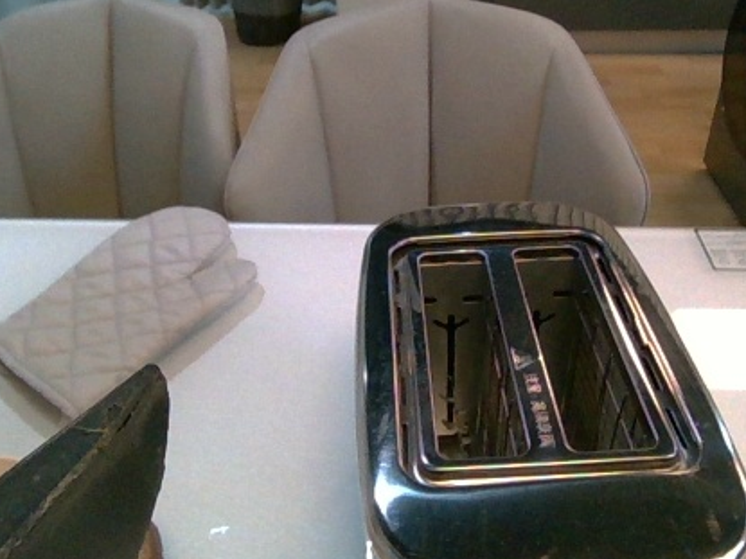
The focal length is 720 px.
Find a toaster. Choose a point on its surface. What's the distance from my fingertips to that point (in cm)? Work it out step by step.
Where the fingertips would meet: at (458, 395), depth ≈ 10.0 cm
Toaster: at (547, 513), depth ≈ 26.1 cm
Ahead = object depth - fingertip depth = 26.1 - 10.0 = 16.1 cm
Right of the fingertips ≈ 4.5 cm
Down from the fingertips ≈ 7.9 cm
Distance = √(ahead² + right² + down²) = √(16.1² + 4.5² + 7.9²) = 18.5 cm
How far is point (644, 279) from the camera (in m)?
0.378
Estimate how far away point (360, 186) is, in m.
0.898
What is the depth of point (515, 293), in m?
0.370
